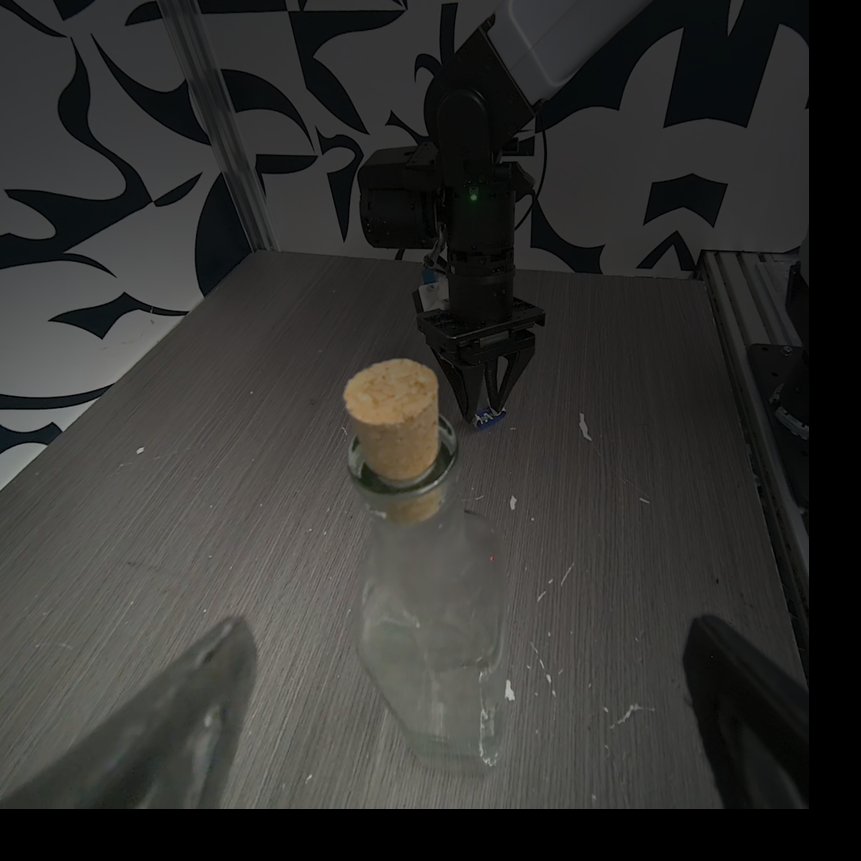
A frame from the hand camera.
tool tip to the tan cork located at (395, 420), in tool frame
left by 0.6 in; up by 1.4 in; forward by 1.0 in
